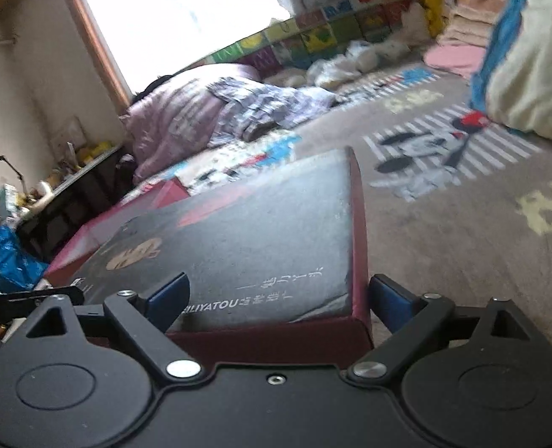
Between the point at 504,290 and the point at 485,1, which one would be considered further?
the point at 485,1

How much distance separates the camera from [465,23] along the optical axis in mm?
653

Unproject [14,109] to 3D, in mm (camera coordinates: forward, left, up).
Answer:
(1629, 1967, 816)

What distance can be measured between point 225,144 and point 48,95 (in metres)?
1.793

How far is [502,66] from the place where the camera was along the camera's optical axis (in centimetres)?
34.8

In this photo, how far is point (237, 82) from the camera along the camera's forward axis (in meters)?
1.340

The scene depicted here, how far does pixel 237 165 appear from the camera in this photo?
857 mm

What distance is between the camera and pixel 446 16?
1.035m

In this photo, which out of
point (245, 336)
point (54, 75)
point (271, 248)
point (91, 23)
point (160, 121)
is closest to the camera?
point (245, 336)

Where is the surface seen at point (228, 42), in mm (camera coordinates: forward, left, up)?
(1608, 280, 1059)

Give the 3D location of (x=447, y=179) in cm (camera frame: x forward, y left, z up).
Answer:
(37.2, -22.9, 5.7)

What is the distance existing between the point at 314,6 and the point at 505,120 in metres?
1.444

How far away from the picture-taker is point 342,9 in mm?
1389

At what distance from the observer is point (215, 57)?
1589 mm

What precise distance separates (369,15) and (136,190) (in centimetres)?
151.9

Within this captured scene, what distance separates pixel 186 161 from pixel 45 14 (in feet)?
6.109

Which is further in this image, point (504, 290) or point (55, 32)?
point (55, 32)

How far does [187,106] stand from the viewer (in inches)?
51.77

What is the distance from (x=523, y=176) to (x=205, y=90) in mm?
1332

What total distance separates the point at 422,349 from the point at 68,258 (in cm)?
66.4

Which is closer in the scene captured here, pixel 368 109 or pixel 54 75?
pixel 368 109

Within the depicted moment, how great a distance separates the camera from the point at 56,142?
77.03 inches

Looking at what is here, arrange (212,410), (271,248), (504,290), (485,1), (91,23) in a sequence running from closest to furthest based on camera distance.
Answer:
(212,410) < (271,248) < (504,290) < (485,1) < (91,23)
